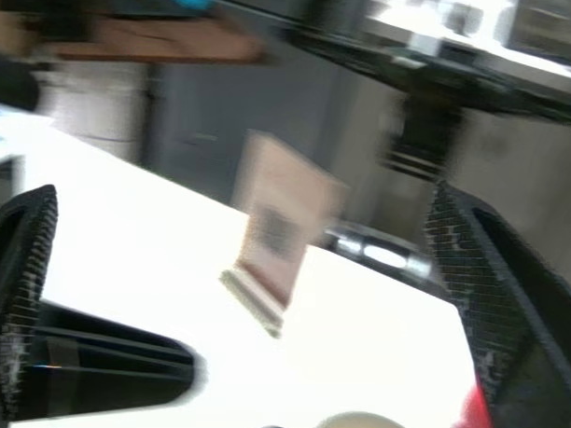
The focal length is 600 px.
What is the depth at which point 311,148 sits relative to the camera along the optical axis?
1.86 m

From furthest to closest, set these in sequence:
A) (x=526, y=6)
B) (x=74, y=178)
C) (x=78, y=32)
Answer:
(x=526, y=6) > (x=78, y=32) > (x=74, y=178)

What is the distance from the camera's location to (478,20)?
4.667 ft

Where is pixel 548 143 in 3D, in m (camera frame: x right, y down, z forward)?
(0.658, -0.179, 1.627)

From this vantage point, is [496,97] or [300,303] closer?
[300,303]

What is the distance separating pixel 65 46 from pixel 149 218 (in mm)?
718

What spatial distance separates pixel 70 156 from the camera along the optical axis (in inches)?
30.45

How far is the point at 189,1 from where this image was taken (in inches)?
62.95

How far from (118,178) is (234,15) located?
3.272ft

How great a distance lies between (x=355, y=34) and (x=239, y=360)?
3.895ft

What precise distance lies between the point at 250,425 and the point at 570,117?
1.14 meters

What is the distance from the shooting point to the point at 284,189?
0.55 meters

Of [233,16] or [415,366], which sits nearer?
[415,366]

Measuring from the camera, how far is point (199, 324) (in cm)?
55.7

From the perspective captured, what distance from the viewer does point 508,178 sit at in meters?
1.71

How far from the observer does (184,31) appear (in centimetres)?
146.2

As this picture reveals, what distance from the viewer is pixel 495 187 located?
1.73 m

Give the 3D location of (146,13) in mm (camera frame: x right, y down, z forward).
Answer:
(-348, -499, 1461)

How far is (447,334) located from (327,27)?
0.98m

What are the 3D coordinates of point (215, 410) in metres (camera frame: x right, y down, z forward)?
(-0.057, 0.159, 0.477)

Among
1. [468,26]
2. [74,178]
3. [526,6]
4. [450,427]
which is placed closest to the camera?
[450,427]

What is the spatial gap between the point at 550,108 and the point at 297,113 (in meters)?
0.70

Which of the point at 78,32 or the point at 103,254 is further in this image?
the point at 78,32
